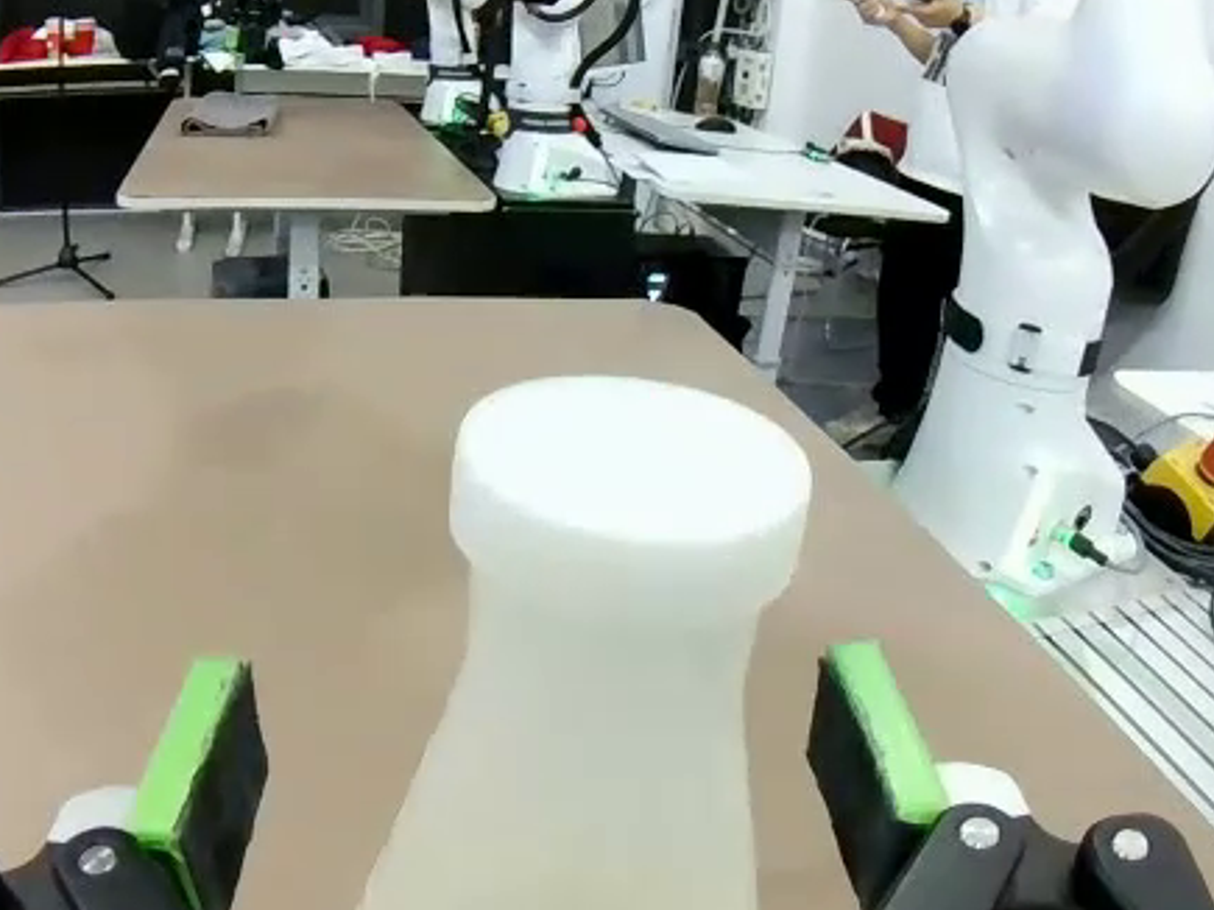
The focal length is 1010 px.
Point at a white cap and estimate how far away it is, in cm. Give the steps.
Location: (646, 489)
Opposite edges: (453, 480), (807, 504)
Apparent span = √((807 - 453)² + (504 - 480)²) = 355 px
Actual span ≈ 4.9 cm
Depth = focal length × actual span / apparent span = 1010 × 4.9 / 355 = 13.9 cm
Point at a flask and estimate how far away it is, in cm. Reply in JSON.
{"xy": [567, 866], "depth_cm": 14.1}
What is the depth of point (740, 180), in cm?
185.7
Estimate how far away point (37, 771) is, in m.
0.277
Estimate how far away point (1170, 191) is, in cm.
51.9
